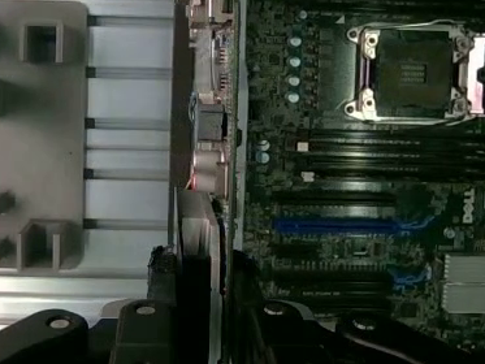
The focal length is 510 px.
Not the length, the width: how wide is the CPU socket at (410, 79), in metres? 0.081
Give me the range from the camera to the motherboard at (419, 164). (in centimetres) 38.2
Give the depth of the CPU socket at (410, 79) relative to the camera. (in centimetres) 38.0
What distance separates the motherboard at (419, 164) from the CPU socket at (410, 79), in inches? 2.5
